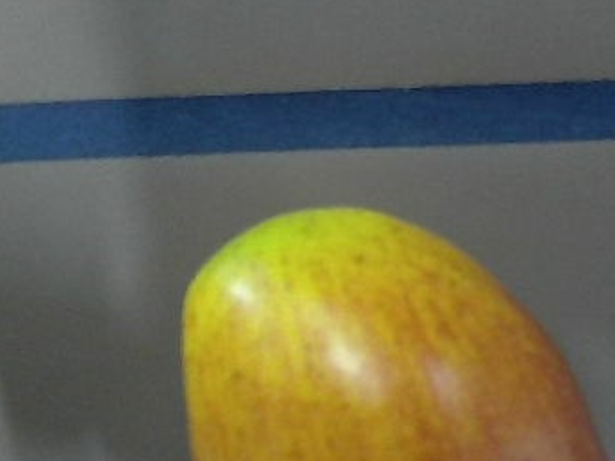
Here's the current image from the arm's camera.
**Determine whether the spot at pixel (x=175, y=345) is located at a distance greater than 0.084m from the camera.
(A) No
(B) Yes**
B

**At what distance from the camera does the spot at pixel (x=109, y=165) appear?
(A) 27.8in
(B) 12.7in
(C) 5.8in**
C

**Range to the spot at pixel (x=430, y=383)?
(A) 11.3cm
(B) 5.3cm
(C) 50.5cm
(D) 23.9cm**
A

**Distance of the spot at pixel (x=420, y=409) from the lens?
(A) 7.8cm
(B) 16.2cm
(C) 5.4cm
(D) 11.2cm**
D

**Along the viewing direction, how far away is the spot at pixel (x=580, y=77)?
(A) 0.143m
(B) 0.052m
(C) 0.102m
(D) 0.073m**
A

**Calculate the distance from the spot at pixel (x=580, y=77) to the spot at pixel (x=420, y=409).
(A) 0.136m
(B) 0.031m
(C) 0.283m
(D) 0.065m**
D

